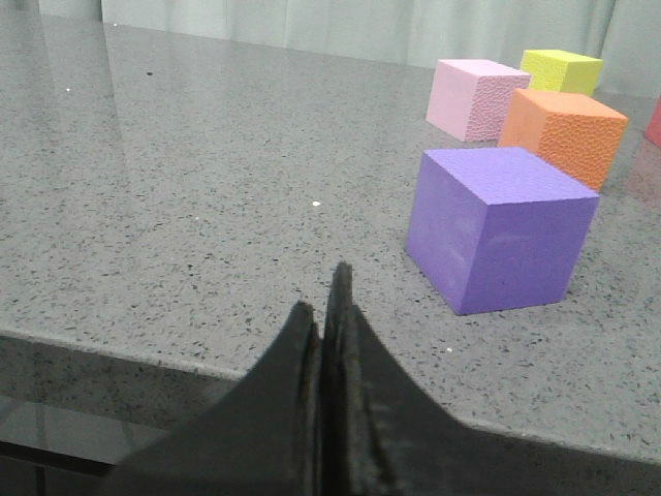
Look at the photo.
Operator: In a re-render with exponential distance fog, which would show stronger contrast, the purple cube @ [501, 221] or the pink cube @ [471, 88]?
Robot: The purple cube.
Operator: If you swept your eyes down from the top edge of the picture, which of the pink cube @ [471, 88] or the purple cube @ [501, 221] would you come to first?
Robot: The pink cube.
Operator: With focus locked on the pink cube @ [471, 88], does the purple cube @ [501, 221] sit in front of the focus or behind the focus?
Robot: In front of the focus.
